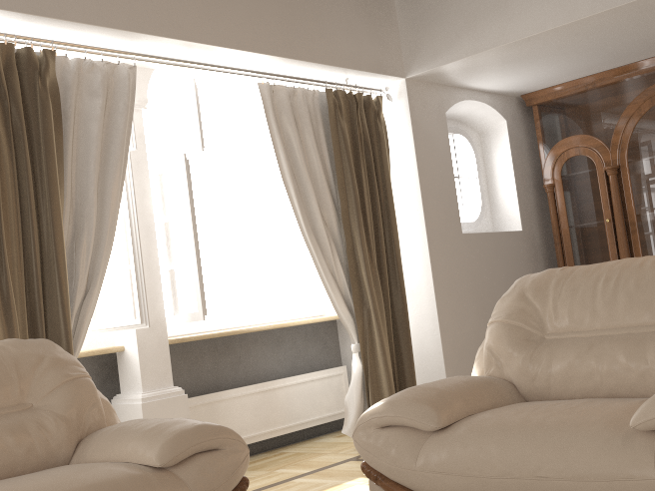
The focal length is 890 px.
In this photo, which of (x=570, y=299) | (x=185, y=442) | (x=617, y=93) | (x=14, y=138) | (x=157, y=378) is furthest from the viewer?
(x=617, y=93)

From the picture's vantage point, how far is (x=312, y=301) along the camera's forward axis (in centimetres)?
639

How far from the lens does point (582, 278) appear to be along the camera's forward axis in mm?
3078

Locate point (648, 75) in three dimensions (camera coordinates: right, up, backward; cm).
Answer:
(227, 121, -620)

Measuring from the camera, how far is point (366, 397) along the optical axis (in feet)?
17.6

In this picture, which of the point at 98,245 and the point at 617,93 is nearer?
the point at 98,245

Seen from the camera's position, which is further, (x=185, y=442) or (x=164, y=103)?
(x=164, y=103)

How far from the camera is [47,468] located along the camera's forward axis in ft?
9.75

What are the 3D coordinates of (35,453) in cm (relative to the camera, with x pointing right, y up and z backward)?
(-95, -68, -292)

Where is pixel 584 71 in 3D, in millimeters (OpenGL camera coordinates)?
(1848, 1252, -6304)

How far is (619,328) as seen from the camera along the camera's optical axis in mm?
2883

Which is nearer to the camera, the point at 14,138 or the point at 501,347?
the point at 501,347

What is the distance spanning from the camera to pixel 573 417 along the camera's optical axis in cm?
246

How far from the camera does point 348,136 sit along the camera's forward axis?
5.54 metres

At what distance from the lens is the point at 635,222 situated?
20.7ft

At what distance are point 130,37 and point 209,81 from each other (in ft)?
3.30

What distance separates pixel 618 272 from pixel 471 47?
9.34ft

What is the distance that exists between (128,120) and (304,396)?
234 cm

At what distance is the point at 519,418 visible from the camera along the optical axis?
101 inches

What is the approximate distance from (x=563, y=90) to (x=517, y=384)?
407 centimetres

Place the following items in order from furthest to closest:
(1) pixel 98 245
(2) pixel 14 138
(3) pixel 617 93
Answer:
(3) pixel 617 93 → (1) pixel 98 245 → (2) pixel 14 138

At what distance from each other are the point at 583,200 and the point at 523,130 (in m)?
0.76

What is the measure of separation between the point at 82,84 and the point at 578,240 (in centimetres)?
392
